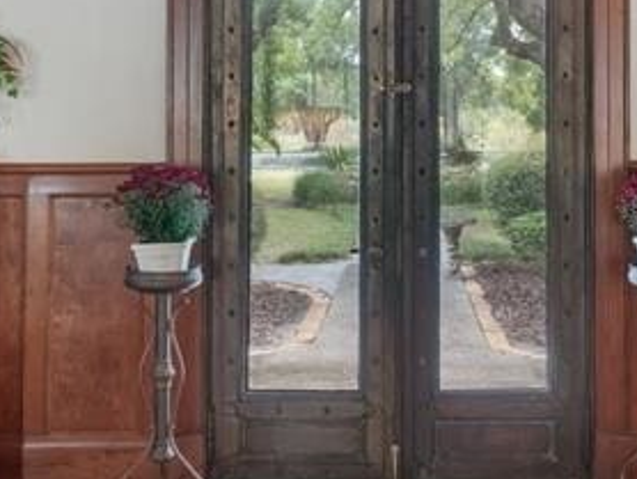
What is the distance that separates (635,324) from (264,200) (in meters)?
1.41

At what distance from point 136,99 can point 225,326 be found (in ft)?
2.88

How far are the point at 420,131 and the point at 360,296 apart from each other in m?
0.64

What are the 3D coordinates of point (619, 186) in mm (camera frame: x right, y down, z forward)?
(1064, -183, 3180)

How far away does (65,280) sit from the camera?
3451 mm

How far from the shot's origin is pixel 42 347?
3488mm

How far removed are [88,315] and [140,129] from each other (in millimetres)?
689

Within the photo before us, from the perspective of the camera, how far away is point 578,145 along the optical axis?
3255 mm

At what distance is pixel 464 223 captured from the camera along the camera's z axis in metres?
3.35

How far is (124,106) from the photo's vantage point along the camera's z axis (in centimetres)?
337

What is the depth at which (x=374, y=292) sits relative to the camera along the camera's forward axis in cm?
339

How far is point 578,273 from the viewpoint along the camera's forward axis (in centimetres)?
331

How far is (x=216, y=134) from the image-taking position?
337 cm

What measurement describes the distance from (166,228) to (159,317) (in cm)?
29

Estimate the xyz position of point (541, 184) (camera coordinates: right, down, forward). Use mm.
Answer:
(814, -199, 3306)

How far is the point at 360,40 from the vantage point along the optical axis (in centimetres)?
331

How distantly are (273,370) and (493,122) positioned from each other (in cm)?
120

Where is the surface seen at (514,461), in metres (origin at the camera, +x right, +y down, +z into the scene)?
(0.71, 0.80, 3.39)
